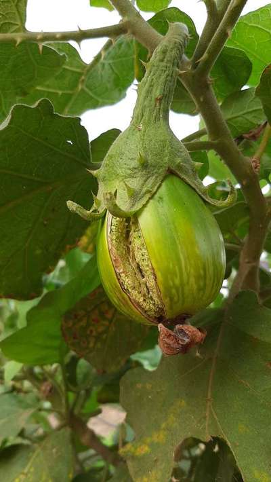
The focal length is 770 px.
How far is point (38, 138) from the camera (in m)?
0.40
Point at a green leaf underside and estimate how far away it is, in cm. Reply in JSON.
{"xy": [87, 79], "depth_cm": 51.7}
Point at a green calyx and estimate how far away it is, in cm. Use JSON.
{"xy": [148, 142], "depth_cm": 35.1}
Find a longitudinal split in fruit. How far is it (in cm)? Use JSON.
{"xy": [135, 266], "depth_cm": 33.9}
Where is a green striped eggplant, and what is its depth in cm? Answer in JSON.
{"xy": [162, 256], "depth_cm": 33.0}
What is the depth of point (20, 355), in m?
0.51
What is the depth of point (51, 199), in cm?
42.9
